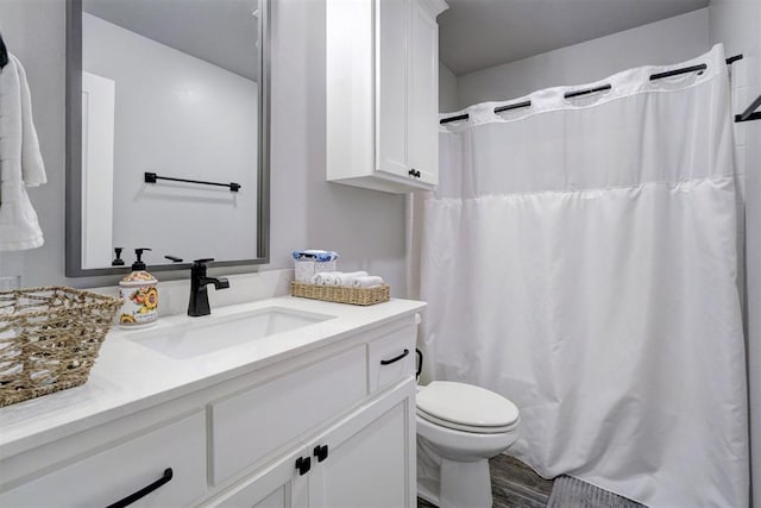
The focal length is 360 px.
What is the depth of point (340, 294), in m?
1.268
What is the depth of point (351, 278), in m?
1.263
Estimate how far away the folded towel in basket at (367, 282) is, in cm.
123.5
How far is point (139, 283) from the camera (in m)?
0.914
